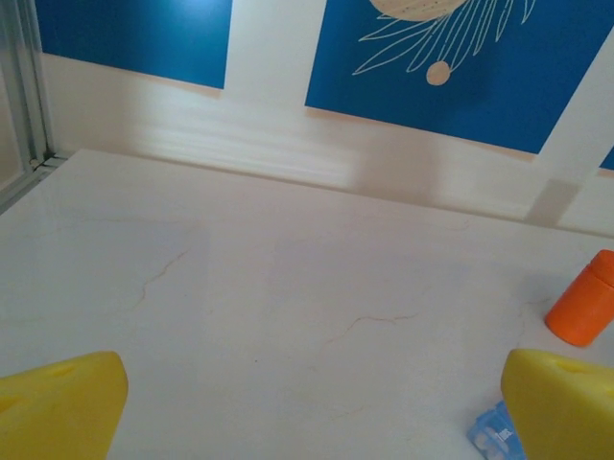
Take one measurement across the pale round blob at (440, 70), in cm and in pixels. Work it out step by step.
Physical span ≈ 3.6 cm
Endpoints: (429, 82), (447, 64)
Span in pixels = sqrt((447 - 429)^2 + (82 - 64)^2) = 25 px
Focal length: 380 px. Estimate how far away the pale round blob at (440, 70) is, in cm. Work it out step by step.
Depth = focal length * physical span / span in pixels = 380 * 3.6 / 25 = 54.7 cm
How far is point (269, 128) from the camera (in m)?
0.602
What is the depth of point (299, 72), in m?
0.558
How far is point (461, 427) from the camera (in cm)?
32.2
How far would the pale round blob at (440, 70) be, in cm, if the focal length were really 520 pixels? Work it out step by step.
Depth = focal length * physical span / span in pixels = 520 * 3.6 / 25 = 74.9 cm
